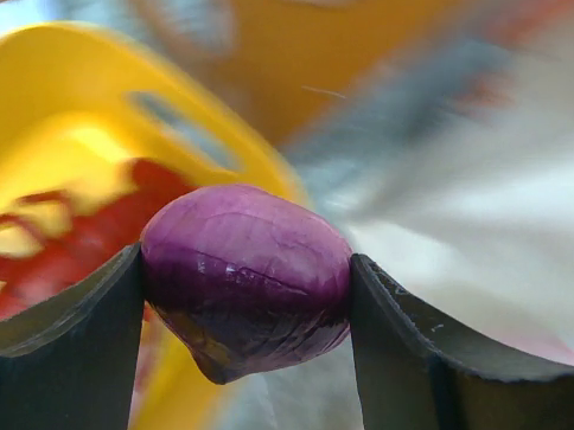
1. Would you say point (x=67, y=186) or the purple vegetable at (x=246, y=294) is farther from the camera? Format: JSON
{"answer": "point (x=67, y=186)"}
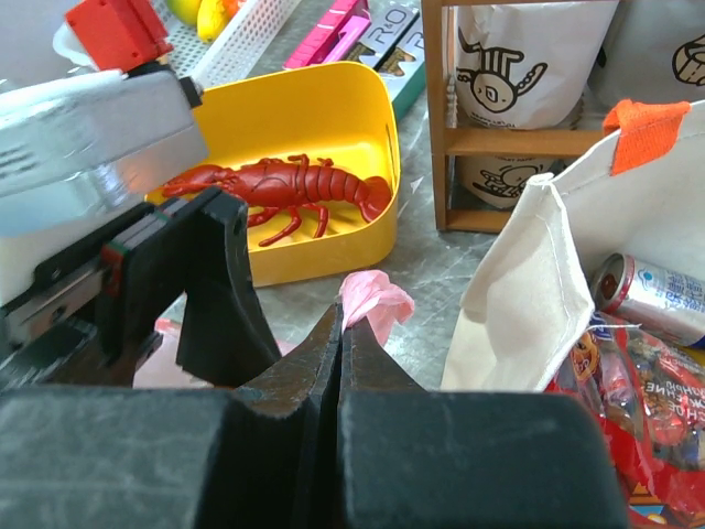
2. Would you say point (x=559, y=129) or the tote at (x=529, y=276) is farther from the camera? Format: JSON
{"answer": "point (x=559, y=129)"}
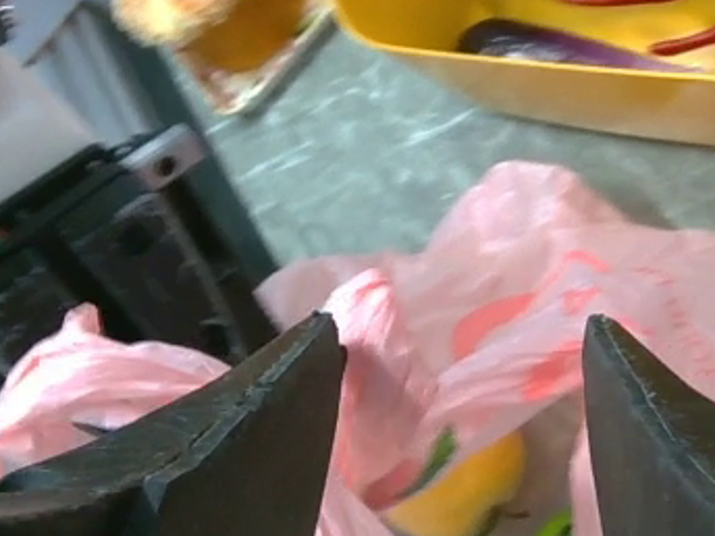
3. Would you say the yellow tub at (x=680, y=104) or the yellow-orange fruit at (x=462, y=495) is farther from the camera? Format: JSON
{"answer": "yellow-orange fruit"}
